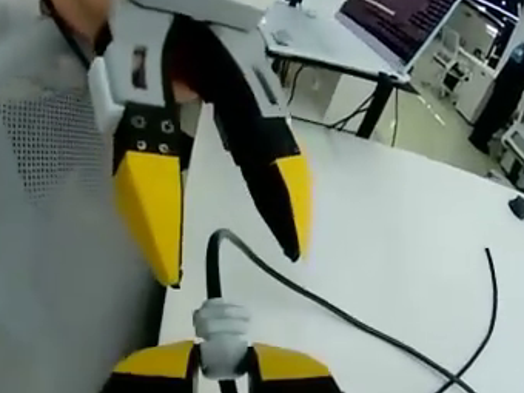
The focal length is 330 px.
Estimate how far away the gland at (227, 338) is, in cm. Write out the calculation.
Actual size ~ 1.9 cm
Edge pixels: (198, 340), (248, 337)
Size in the image = sqrt((248 - 198)**2 + (340 - 337)**2) = 50 px
Distance = focal length * actual size / size in the image = 330 * 1.9 / 50 = 12.5 cm
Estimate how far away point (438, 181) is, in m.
0.559
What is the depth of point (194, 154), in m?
0.452
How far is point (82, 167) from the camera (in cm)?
23.1
